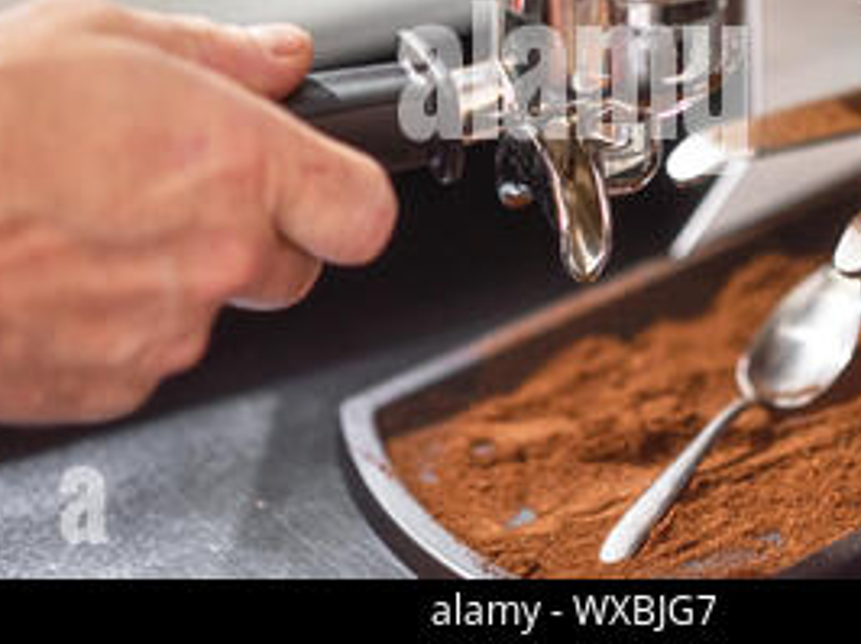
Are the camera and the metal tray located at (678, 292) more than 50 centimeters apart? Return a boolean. True
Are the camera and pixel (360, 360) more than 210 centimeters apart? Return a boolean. False
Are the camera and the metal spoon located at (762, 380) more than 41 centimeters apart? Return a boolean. True
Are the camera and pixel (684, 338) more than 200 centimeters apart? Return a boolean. False
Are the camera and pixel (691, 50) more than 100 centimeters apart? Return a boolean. False
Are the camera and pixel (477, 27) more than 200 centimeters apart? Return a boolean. False
